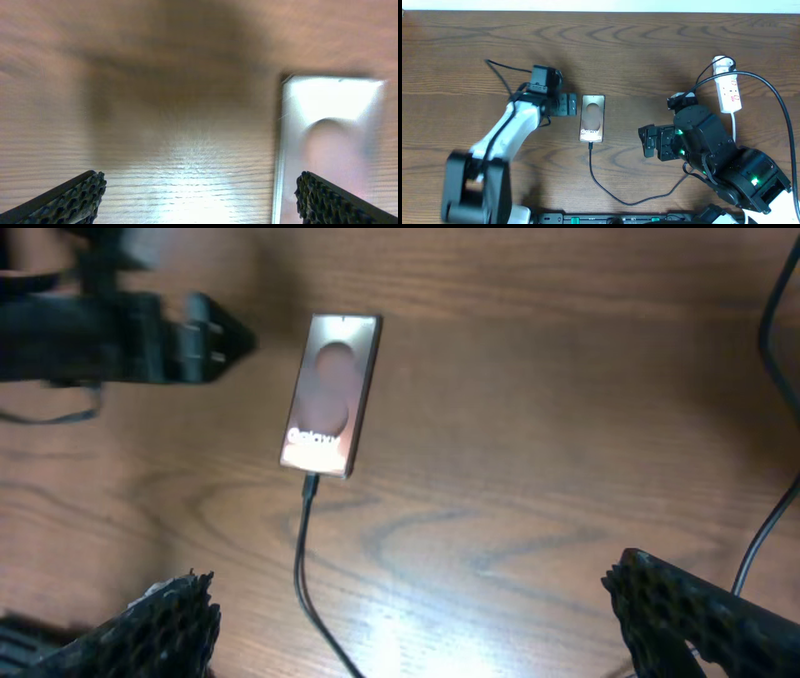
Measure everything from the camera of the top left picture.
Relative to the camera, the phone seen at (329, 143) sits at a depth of 16.8 cm.
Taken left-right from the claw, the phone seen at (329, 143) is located 10.9 cm right.
